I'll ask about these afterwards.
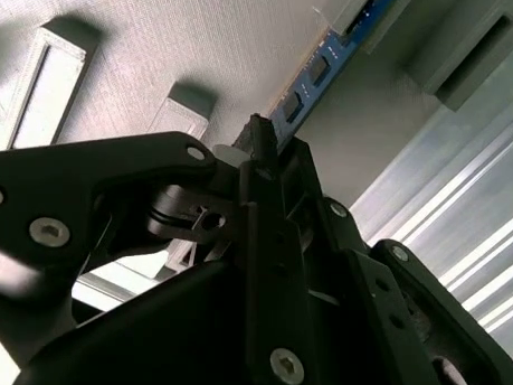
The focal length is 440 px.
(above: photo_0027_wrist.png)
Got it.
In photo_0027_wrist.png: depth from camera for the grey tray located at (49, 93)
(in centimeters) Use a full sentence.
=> From the lens, the grey tray located at (49, 93) is about 15.3 cm away.
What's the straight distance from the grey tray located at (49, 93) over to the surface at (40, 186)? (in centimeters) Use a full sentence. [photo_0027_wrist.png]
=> As the crow flies, the grey tray located at (49, 93) to the surface at (40, 186) is 8.7 cm.
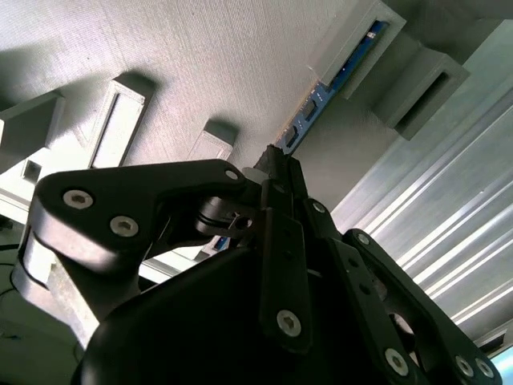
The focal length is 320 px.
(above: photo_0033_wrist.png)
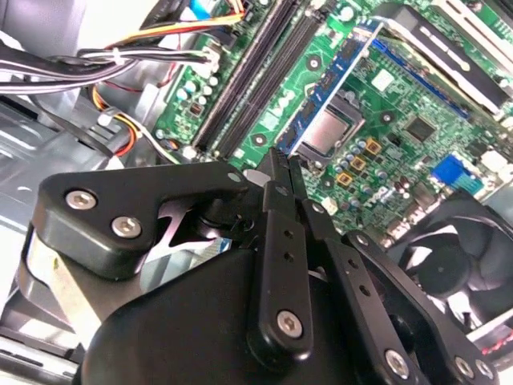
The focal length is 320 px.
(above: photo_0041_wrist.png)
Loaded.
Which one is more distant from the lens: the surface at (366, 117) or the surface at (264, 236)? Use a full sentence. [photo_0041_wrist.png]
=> Checking the surface at (366, 117) against the surface at (264, 236), the farther from the camera turns out to be the surface at (366, 117).
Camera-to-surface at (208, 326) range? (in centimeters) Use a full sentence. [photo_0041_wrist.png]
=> The range from the camera to the surface at (208, 326) is 6.4 cm.
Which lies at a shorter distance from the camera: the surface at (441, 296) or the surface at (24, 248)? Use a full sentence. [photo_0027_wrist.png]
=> Out of the surface at (441, 296) and the surface at (24, 248), closest to the camera is the surface at (24, 248).
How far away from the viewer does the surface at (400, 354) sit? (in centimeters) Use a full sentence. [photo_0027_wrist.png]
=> Seen from the camera, the surface at (400, 354) lies at a depth of 7.8 cm.
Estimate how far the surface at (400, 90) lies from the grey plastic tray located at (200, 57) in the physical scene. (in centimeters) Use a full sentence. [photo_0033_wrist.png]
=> Going straight from the grey plastic tray located at (200, 57) to the surface at (400, 90) covers 9.2 cm.
